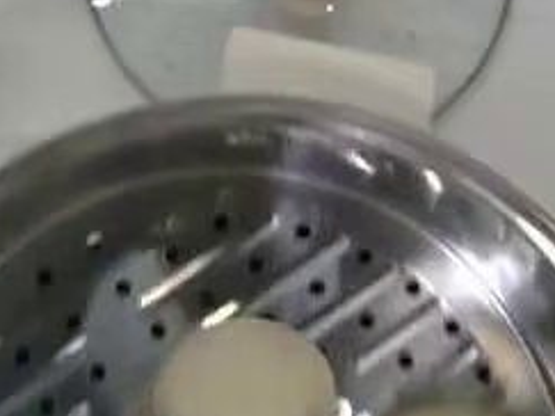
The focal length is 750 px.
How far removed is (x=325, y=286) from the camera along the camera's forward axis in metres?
0.305

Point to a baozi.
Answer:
(250, 396)

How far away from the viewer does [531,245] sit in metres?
0.255

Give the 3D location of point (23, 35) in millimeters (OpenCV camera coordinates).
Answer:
(-162, -110, 473)

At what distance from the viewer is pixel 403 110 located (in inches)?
11.10

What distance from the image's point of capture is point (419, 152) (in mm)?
261

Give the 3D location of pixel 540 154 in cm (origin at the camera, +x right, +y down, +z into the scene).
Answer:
(16.4, -3.3, 49.3)

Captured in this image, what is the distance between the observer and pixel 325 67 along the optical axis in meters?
0.280

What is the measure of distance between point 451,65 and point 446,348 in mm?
244

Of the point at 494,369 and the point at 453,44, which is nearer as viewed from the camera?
the point at 494,369

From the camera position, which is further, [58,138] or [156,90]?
[156,90]

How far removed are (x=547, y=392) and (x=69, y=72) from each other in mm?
338

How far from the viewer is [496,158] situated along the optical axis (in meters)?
0.489

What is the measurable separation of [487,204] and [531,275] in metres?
0.029

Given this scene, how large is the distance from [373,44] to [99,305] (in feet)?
0.890

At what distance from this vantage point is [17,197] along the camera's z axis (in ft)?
0.814

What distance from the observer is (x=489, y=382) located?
0.293 metres

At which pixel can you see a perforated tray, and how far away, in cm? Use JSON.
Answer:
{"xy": [65, 414], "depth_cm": 29.1}

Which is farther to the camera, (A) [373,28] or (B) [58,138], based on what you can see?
(A) [373,28]
